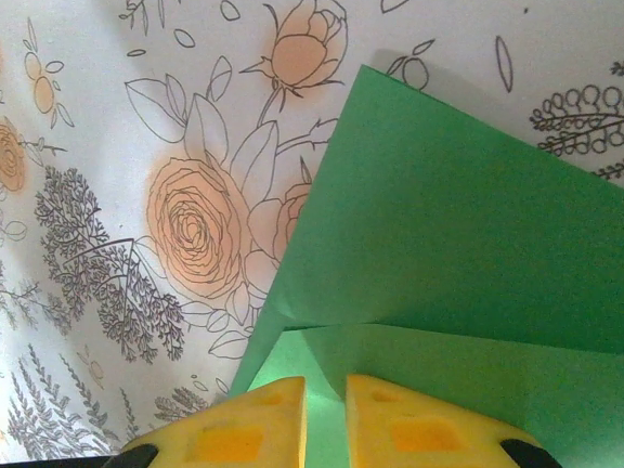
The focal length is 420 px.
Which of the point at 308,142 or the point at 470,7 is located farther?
the point at 308,142

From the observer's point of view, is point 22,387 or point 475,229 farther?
point 22,387

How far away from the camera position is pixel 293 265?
0.311ft

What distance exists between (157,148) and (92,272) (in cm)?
6.2

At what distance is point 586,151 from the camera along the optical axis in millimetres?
62

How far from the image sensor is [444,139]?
0.071 meters

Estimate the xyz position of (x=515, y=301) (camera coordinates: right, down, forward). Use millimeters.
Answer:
(33, 11, 68)

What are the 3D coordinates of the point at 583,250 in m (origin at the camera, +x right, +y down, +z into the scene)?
(0.040, 0.003, 0.062)

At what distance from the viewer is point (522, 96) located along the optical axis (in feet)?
0.214

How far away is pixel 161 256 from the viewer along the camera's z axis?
0.126m

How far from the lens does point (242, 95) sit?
0.096m

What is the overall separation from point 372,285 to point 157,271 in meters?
0.074

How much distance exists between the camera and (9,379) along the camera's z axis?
22.5 cm

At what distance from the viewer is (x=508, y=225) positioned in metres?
0.067

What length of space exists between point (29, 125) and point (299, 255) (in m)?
0.122

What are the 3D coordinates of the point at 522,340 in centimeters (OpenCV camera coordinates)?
(3.5, 1.8, 6.9)

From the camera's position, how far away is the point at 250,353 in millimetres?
110

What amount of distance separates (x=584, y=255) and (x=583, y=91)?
2.4 centimetres

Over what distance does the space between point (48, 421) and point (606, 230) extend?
245 mm

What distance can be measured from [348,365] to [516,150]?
0.178 feet

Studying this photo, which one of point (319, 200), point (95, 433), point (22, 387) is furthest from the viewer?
point (22, 387)

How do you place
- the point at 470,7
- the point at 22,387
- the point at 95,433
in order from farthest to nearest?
the point at 22,387
the point at 95,433
the point at 470,7

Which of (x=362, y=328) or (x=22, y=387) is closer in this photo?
(x=362, y=328)
